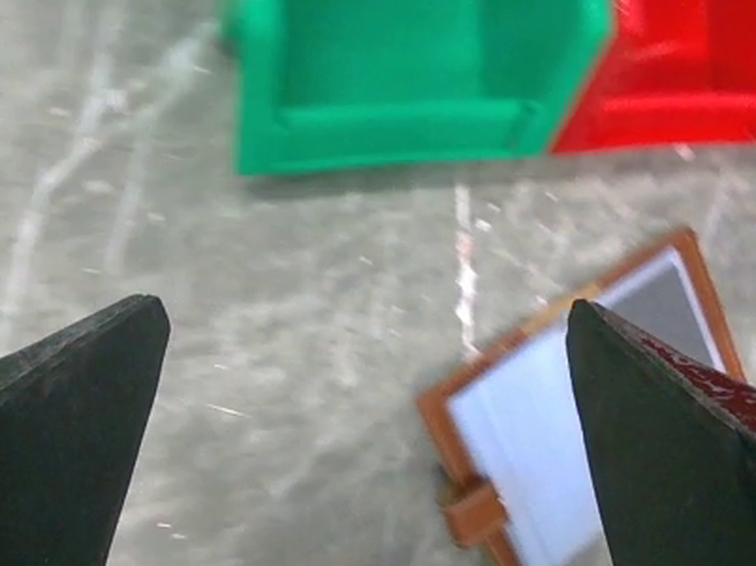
**From the tips of the fingers, how far forward along the approach axis is the green bin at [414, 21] (m)? No need to be exact. Answer in JSON.**
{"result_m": 0.18}

